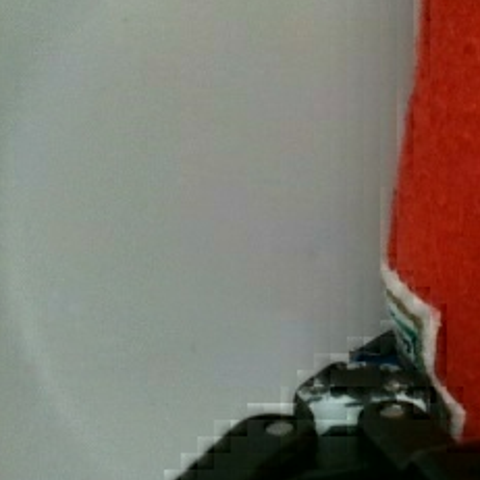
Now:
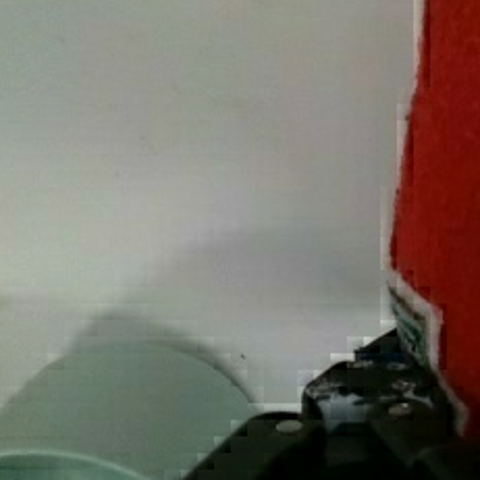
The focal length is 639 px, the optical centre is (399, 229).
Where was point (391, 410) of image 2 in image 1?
on the gripper
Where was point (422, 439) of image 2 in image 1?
on the gripper
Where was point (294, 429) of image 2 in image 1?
on the gripper
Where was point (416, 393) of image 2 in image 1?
on the gripper
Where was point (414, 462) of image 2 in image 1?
on the gripper
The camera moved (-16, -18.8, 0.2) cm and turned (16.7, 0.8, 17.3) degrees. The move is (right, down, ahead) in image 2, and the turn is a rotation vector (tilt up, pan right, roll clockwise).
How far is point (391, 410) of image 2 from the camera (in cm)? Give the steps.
Match in image 1: it moves with the camera, so can't triangulate
Depth ≈ 10.9 cm
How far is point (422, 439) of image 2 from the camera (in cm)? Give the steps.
Match in image 1: it moves with the camera, so can't triangulate
Depth ≈ 10.0 cm
